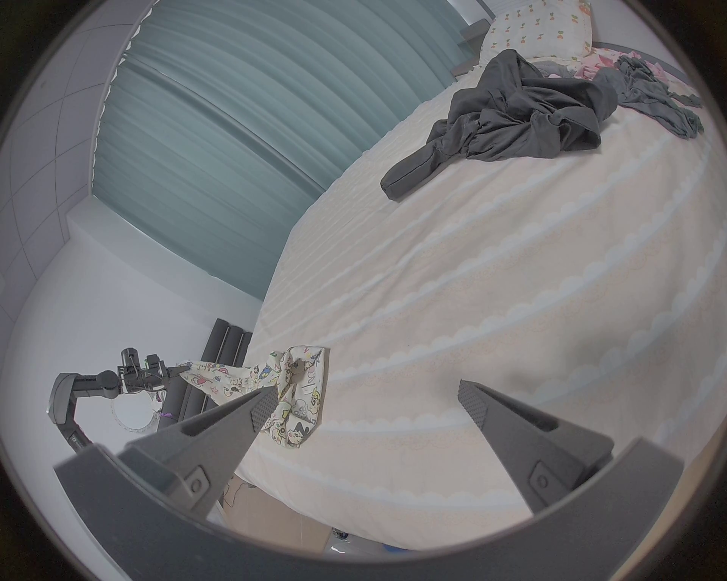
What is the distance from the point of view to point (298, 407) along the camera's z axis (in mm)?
281

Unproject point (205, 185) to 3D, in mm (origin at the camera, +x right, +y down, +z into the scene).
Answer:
(-1359, -903, 1266)

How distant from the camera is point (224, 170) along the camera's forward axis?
1.219m

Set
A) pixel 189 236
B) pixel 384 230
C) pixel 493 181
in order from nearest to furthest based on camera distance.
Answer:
1. pixel 493 181
2. pixel 384 230
3. pixel 189 236

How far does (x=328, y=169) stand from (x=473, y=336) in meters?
1.549

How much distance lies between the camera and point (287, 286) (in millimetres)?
731

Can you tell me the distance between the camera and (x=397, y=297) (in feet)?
0.926

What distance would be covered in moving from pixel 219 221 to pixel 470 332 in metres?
2.139

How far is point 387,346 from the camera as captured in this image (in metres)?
0.251

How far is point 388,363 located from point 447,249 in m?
0.171

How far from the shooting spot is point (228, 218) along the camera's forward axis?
1.550 metres

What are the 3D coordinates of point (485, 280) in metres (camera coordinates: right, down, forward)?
(0.135, -0.011, 0.194)

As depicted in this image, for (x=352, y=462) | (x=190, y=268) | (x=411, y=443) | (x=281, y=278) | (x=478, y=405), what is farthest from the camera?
(x=190, y=268)

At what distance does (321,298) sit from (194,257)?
222.0cm

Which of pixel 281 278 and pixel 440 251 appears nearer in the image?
pixel 440 251

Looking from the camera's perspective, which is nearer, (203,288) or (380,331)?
(380,331)

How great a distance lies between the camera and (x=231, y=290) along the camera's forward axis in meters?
2.119

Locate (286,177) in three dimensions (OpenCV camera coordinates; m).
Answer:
(-0.603, -0.895, 1.347)

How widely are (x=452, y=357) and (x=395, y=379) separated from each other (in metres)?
0.073

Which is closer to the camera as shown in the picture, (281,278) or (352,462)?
(352,462)

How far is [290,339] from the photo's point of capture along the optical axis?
47.8 centimetres

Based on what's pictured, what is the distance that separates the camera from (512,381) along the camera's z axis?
0.131m

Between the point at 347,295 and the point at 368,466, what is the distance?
0.934ft
